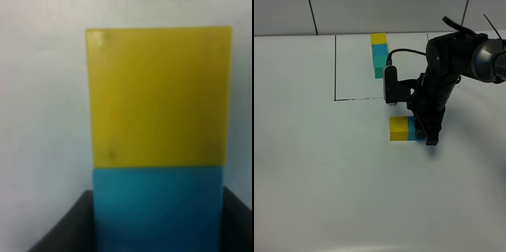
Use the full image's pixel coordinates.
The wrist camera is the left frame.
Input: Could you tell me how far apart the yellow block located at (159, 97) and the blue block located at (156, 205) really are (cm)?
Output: The distance is about 3.6 cm.
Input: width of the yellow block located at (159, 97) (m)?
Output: I'd estimate 0.042 m.
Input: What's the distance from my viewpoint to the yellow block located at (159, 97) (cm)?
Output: Roughly 9.7 cm.
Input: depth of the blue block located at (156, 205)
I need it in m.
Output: Close to 0.105 m.
